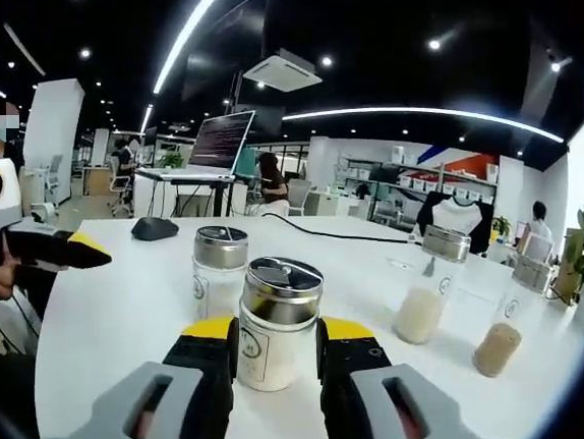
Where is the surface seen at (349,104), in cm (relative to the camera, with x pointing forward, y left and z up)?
(412.1, -129.5, 251.4)

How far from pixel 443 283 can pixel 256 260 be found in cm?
17.4

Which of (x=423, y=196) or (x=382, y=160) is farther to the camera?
(x=382, y=160)

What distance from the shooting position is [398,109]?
10.465 ft

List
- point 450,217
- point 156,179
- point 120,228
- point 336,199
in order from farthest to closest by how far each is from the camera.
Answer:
point 336,199, point 450,217, point 156,179, point 120,228

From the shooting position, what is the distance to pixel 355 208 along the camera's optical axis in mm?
3871

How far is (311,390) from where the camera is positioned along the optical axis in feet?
0.388

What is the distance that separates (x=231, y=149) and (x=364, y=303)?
2.037 ft

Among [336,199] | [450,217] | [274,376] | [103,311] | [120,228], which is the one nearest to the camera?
[274,376]

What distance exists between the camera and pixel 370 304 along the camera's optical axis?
0.852 ft

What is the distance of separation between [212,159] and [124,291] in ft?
2.114

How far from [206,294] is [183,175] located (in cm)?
49.2

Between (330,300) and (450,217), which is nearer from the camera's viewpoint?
(330,300)

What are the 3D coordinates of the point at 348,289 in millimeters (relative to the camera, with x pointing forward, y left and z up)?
(296, -84, -102)

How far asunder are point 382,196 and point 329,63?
7.637 feet

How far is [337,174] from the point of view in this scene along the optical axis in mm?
5672

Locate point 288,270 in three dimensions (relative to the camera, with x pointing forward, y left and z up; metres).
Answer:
(0.118, 0.002, -0.028)

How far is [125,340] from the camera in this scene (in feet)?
0.371

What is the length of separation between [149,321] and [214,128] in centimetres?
80.2

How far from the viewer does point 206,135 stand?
804 millimetres

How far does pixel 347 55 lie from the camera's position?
2443 mm

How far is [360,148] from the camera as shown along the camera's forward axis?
5287 millimetres

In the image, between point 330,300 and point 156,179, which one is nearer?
point 330,300
